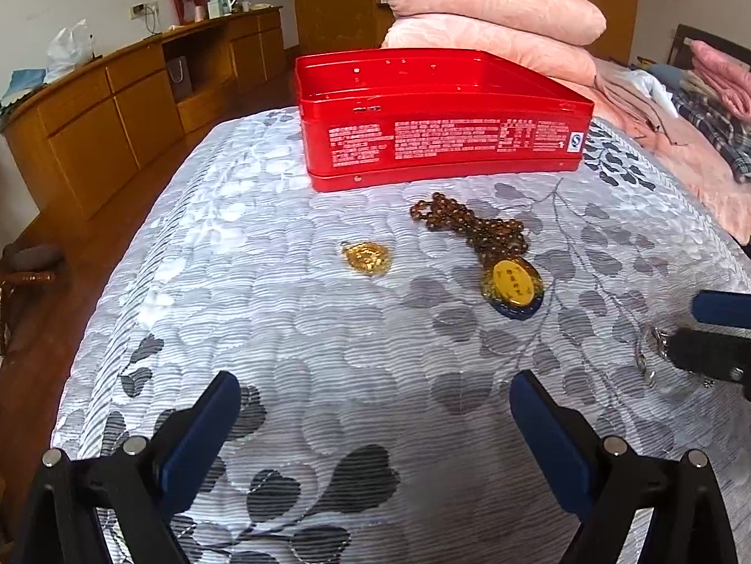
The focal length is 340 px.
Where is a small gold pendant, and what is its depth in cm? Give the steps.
Position in the image: (367, 258)
Opposite edges: (344, 258), (392, 258)
Apparent span = 392 − 344 = 48 px
Actual span ≈ 2.6 cm
Distance = focal length × actual span ÷ apparent span = 340 × 2.6 ÷ 48 = 18.4 cm
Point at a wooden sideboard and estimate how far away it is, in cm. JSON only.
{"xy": [112, 107], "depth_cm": 99.1}
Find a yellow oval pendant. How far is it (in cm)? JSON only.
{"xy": [512, 282], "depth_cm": 16.6}
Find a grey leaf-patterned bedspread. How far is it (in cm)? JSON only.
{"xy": [319, 340], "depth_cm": 15.4}
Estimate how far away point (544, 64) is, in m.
0.726
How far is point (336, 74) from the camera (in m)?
0.360
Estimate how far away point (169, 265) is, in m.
0.191
